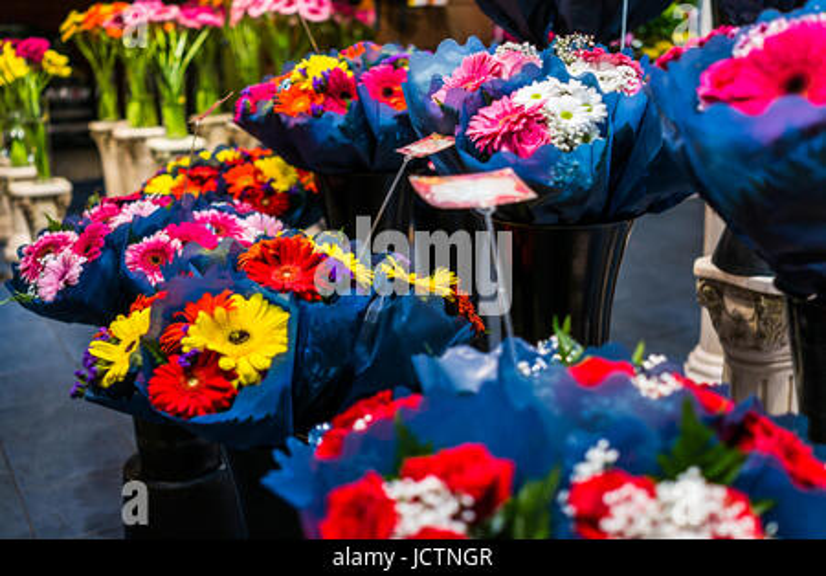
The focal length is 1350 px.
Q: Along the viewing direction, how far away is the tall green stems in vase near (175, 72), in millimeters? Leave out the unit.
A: 4322
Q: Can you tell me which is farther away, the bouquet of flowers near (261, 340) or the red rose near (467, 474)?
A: bouquet of flowers
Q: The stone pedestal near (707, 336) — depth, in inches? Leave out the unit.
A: 98.3
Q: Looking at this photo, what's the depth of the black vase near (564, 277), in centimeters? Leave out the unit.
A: 156.9
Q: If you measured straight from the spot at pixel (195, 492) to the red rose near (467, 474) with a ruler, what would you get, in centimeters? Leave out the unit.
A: 68.1
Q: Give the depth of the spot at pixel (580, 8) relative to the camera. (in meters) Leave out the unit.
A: 1.784
